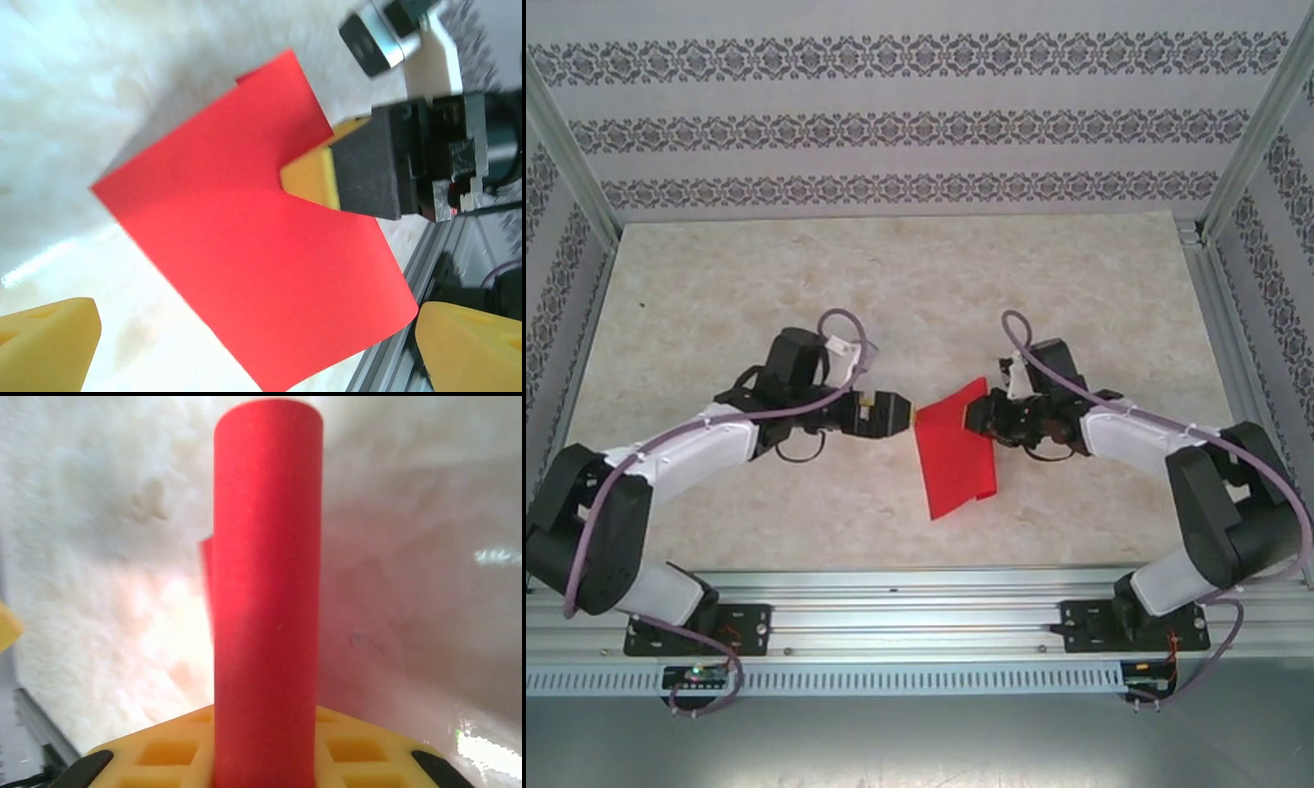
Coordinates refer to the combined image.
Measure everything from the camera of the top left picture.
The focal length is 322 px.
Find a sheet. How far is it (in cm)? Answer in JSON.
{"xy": [237, 245], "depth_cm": 19.4}
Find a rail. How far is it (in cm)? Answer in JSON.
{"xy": [424, 269], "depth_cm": 44.2}
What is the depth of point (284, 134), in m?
0.185
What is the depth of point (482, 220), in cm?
64.9
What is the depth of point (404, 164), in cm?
16.1
